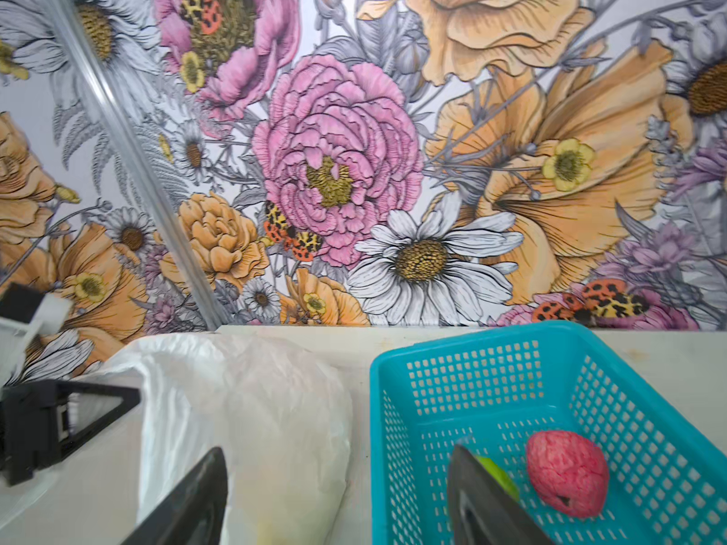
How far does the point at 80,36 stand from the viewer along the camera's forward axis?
615mm

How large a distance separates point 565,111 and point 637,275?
25.7 cm

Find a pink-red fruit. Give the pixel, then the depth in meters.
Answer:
(566, 473), 0.292 meters

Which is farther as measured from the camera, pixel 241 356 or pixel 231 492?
pixel 241 356

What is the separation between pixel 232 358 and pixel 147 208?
25.81 inches

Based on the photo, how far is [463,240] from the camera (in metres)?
0.562

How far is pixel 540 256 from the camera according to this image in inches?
20.97

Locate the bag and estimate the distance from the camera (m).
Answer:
(267, 414), 0.282 m

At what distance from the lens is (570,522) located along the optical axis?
0.305 m

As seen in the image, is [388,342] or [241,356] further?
[388,342]

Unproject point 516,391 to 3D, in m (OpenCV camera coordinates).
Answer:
(0.202, 0.149, 0.422)

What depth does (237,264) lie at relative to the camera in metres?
0.775

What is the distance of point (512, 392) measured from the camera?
42.3 centimetres

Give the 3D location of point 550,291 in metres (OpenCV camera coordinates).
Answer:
(0.316, 0.032, 0.552)

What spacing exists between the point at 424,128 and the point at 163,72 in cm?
53.8

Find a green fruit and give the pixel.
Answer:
[500,477]

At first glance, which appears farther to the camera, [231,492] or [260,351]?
[260,351]

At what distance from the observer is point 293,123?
566 millimetres

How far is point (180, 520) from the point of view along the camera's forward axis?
6.1cm

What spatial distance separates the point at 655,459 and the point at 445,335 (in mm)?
334
